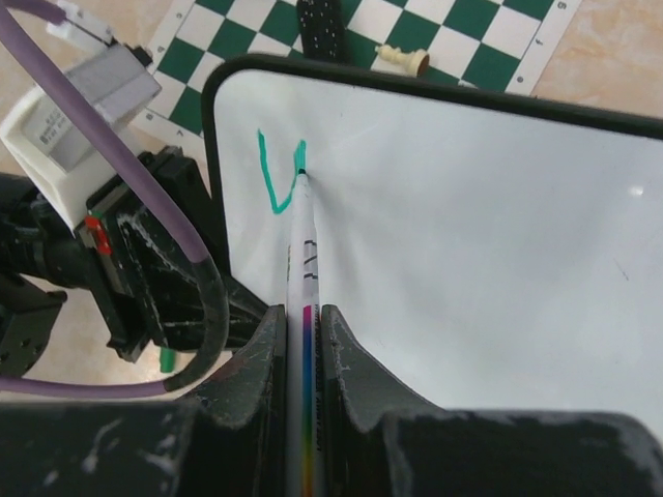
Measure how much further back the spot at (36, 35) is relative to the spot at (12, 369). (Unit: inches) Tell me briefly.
by 7.0in
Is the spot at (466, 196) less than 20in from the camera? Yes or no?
yes
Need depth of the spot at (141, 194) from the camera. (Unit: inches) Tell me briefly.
Estimated at 5.4in.
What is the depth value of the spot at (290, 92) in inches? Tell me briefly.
6.4in, roughly.
